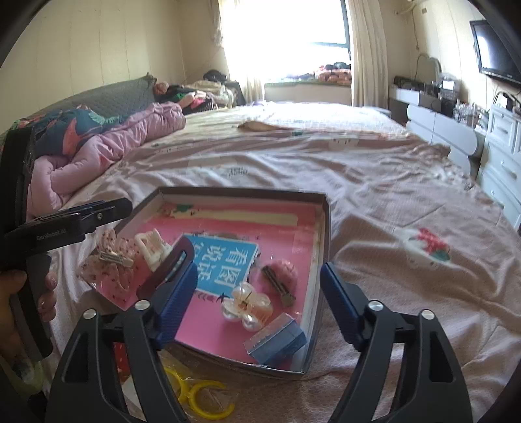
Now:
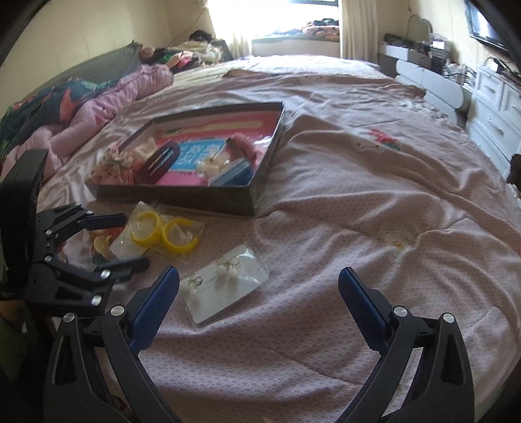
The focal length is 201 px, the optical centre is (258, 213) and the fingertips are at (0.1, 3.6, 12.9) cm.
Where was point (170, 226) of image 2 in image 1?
[198, 391]
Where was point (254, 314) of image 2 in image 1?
out of view
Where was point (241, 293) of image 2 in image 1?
out of view
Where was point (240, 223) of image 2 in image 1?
[284, 387]
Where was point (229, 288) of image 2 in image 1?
out of view
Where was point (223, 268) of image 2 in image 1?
out of view
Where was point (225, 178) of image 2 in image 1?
[270, 348]
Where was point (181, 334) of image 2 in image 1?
out of view
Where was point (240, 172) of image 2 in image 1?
[290, 342]
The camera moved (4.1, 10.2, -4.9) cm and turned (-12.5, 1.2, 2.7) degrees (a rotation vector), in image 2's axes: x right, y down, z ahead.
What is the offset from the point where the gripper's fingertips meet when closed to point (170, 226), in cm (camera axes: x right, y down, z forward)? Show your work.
Match in image 1: (198, 391)
Lens distortion: too large to triangulate
Depth ≈ 17.9 cm
Right of the camera ≈ -8.4 cm
Down from the camera ≈ 1.2 cm
From the fingertips = (right, down, depth) - fingertips = (-8.4, 1.2, 17.9) - (0.1, 3.6, 12.9) = (-8.5, -2.4, 5.0) cm
Is that point where the fingertips would close? no
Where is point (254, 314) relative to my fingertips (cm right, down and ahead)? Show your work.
Match in image 1: out of view, so can't triangulate
Depth ≈ 12.0 cm
Right of the camera ≈ -0.3 cm
Down from the camera ≈ 6.6 cm
From the fingertips = (right, down, depth) - fingertips = (-0.3, 6.6, 12.0) - (0.1, 3.6, 12.9) = (-0.4, 3.0, -0.9) cm
Is that point where the fingertips would close? no
